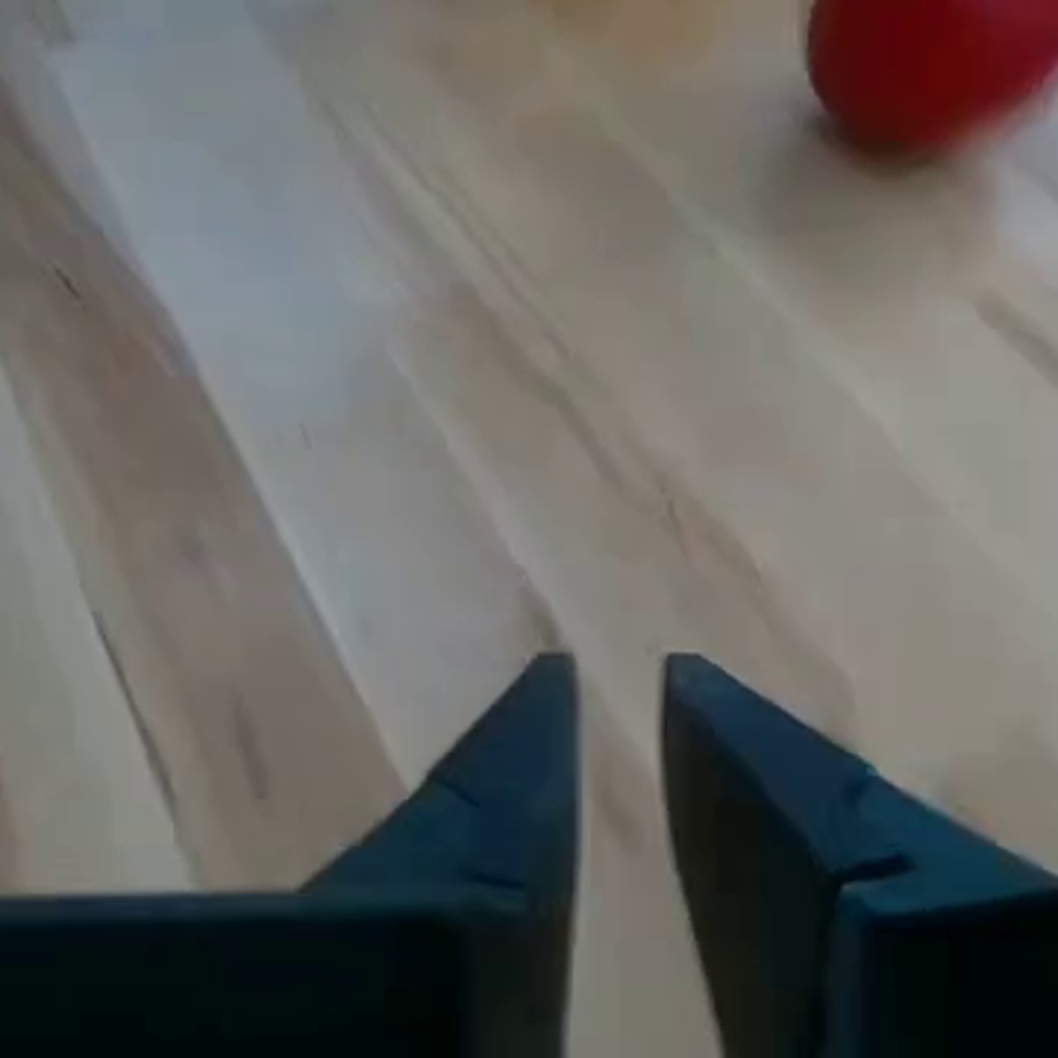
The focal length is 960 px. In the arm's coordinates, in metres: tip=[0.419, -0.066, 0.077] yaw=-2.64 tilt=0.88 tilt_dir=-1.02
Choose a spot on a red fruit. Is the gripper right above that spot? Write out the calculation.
Red fruit: pixel (927, 69)
Going straight down, the gripper lands at: (622, 849)
Offset right in the image ≈ 0.079 m
Offset up in the image ≈ 0.175 m
Image right, in the arm's axes = (cos(yaw), sin(yaw)) = (cos(-2.64), sin(-2.64)) = (-0.877, -0.481)
Image up, in the arm's axes = (-sin(yaw), cos(yaw)) = (0.481, -0.877)
Move = offset right * image right + offset up * image up = 0.079 * (-0.877, -0.481) + 0.175 * (0.481, -0.877) = (0.015, -0.191) m
Goal = tip + move = (0.419, -0.066) + (0.015, -0.191) = (0.434, -0.257) m
Distance to move = sqrt(0.015^2 + (-0.191)^2) = 0.192 m
Lined up (within 0.02 m)? 0.192 >= 0.02, so no
